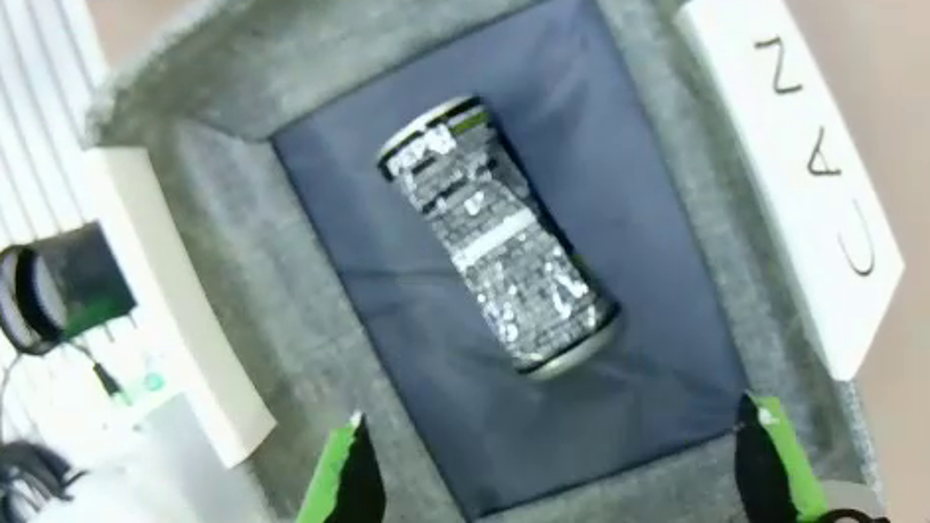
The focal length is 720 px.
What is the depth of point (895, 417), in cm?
32.5
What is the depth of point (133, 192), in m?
0.250
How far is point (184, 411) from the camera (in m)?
0.447
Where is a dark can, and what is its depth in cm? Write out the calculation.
Location: (451, 160)
Edge pixels: (419, 117), (581, 360)
Span in the image = √((581 − 419)² + (360 − 117)²) = 292 px
True span ≈ 11.5 cm
Depth = focal length × true span ÷ span in the image = 720 × 11.5 ÷ 292 = 28.4 cm
